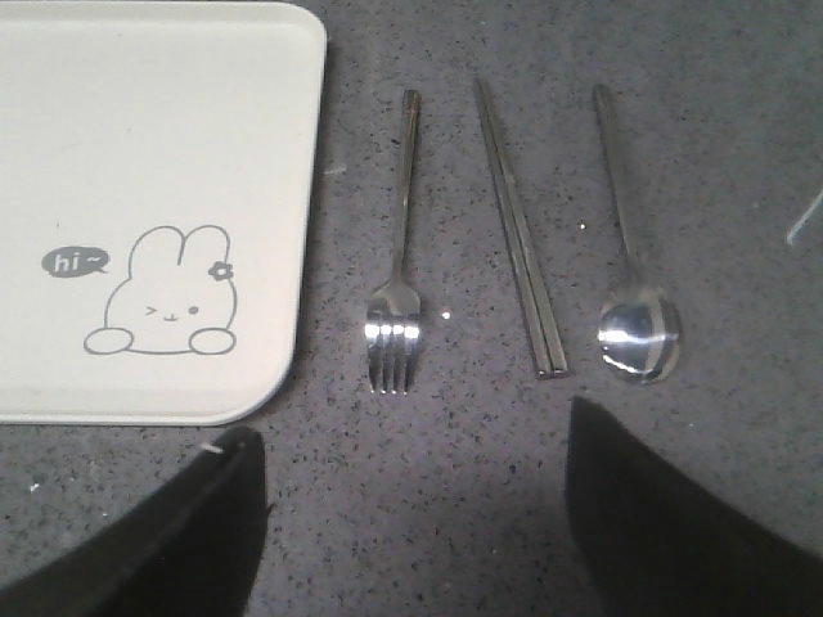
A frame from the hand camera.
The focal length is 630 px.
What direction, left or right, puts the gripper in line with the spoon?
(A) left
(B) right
(B)
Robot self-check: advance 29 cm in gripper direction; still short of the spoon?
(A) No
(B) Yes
(A)
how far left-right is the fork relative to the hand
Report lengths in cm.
0.8 cm to the left
